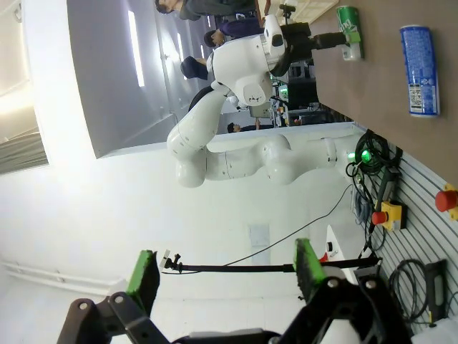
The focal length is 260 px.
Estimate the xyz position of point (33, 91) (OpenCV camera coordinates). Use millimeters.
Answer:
(-1755, -763, 1744)

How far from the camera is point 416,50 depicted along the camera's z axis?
258mm

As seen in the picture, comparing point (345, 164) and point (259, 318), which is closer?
point (345, 164)

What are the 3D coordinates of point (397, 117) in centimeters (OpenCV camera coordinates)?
(33.2, -11.6, 42.4)

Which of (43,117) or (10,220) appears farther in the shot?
(10,220)

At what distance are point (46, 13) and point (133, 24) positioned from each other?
1293 millimetres

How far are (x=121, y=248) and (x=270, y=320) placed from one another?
168.6 cm

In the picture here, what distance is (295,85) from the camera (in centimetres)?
293.9

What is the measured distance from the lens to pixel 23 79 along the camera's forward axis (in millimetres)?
1729

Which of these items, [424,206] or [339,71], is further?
[339,71]

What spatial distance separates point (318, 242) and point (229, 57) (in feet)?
6.780

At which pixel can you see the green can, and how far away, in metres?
(350, 23), 0.469 metres

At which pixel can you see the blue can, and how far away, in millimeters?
(419, 70), 267 millimeters

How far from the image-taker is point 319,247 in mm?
2239

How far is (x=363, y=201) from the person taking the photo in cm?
92.6

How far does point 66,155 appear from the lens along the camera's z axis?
6.474 feet

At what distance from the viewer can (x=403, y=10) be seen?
30.1 centimetres

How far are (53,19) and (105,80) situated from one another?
81.9 centimetres

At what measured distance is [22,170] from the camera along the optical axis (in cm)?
206.0
